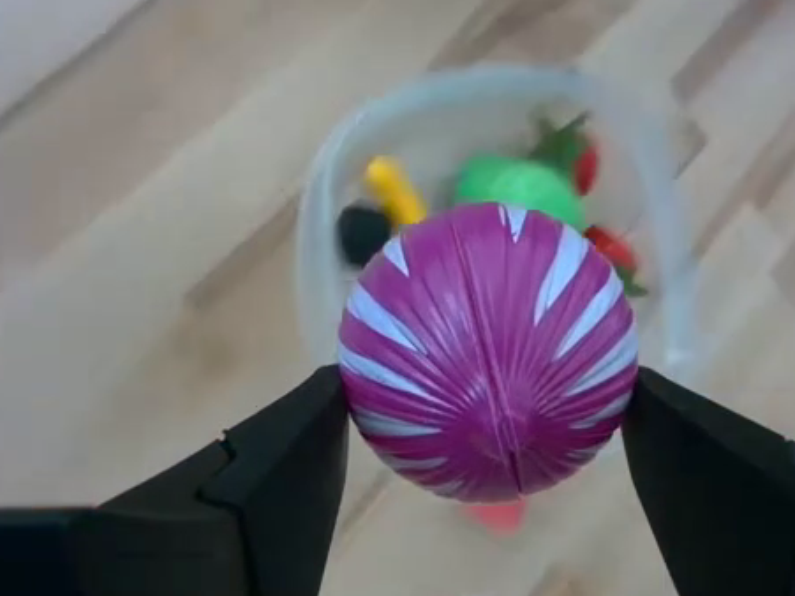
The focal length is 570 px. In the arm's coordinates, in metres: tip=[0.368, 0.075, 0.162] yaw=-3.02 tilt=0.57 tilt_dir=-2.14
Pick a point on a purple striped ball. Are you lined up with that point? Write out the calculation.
Purple striped ball: pixel (490, 339)
Going straight down, the gripper lands at: (484, 392)
Gap right in the picture ≈ -0.006 m
Gap up in the picture ≈ 0.010 m
Picture right, in the arm's axes = (cos(yaw), sin(yaw)) = (cos(-3.02), sin(-3.02)) = (-0.993, -0.121)
Picture up, in the arm's axes = (-sin(yaw), cos(yaw)) = (0.121, -0.993)
Move = gap right × picture right + gap up × picture up = -0.006 × (-0.993, -0.121) + 0.010 × (0.121, -0.993) = (0.007, -0.009) m
Goal = tip + move = (0.368, 0.075) + (0.007, -0.009) = (0.375, 0.066) m
Distance to move = √(0.007² + (-0.009)²) = 0.011 m
Lined up (within 0.02 m)? 0.011 < 0.02, so yes
